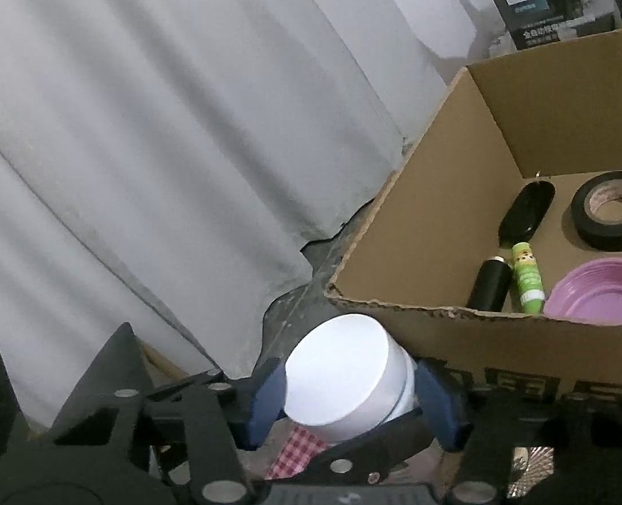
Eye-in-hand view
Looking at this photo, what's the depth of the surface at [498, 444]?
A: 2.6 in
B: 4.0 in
A
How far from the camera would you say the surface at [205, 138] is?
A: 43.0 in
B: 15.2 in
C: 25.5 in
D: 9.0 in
A
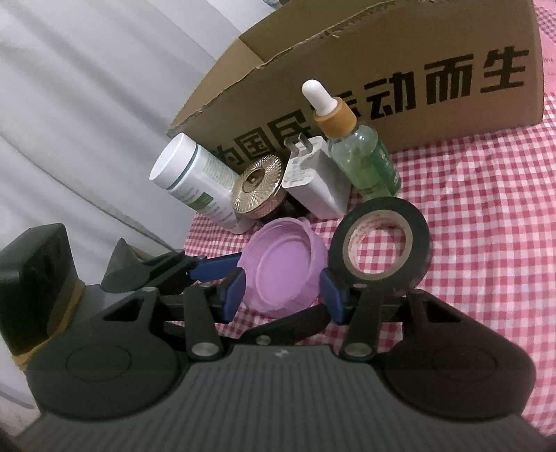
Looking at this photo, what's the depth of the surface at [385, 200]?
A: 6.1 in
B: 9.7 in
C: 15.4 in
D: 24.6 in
A
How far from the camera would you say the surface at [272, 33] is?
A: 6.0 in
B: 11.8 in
B
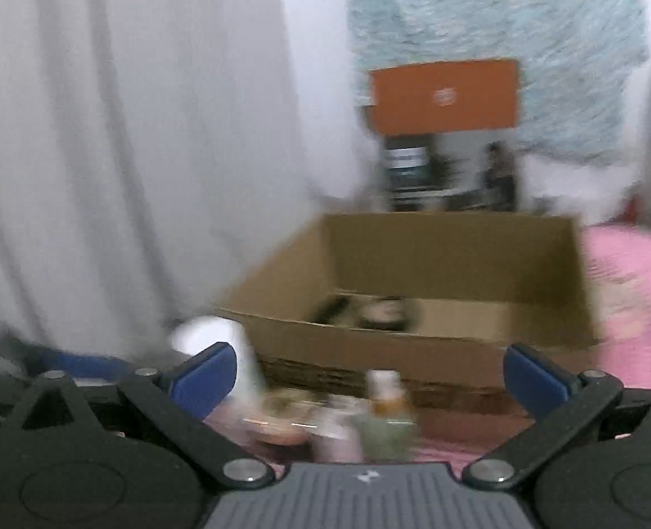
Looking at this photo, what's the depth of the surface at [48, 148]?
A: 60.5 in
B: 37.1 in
B
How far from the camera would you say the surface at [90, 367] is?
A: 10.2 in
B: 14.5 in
A
